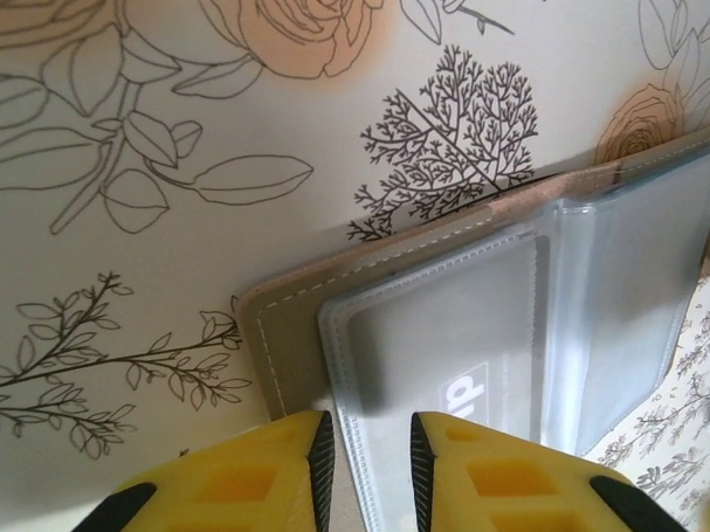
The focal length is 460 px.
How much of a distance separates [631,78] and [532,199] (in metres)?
0.045

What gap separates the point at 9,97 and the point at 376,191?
0.191 feet

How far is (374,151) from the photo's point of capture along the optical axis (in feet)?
0.285

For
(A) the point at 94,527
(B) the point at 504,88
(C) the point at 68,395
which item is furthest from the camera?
(B) the point at 504,88

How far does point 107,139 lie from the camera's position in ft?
0.215

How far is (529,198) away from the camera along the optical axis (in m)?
0.105

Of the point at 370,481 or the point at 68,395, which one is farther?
the point at 370,481

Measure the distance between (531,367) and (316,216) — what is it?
78 mm

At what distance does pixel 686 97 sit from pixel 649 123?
16mm

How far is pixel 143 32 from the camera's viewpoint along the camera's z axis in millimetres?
63

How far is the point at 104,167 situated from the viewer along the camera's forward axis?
6.7 cm

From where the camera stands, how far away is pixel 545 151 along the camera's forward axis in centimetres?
10.9

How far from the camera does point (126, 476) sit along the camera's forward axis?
8.7 cm

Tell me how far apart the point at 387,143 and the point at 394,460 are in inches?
2.91

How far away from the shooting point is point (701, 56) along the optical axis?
0.410 feet

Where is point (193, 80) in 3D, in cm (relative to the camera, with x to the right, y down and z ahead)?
(-2.4, -2.8, 6.8)

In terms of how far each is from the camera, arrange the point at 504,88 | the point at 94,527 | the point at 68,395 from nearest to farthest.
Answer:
the point at 94,527
the point at 68,395
the point at 504,88

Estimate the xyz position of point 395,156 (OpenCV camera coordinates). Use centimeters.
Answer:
(0.8, -2.2, 8.9)

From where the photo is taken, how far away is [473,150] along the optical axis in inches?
3.86

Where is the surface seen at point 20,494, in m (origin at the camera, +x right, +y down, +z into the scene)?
(-0.057, 0.039, 0.078)

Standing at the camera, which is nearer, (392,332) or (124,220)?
(124,220)

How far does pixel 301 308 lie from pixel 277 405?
2.1 cm

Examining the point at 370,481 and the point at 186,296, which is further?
the point at 370,481
